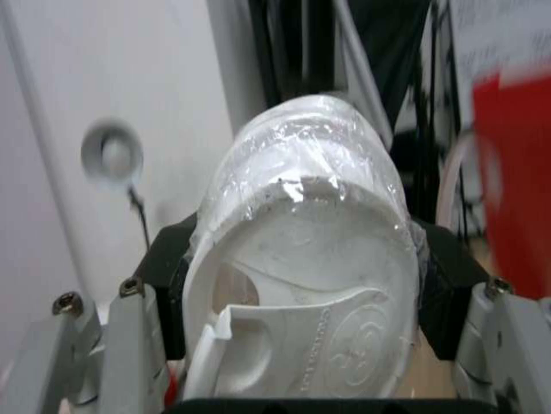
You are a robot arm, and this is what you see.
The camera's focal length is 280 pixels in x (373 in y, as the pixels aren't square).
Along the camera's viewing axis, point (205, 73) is 33 in out.
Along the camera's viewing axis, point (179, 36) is 33 in out.
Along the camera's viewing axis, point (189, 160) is 36 in out.
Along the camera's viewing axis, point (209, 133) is 35 in out.
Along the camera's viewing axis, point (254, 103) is 34 in out.
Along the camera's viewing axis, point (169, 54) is 34 in out.
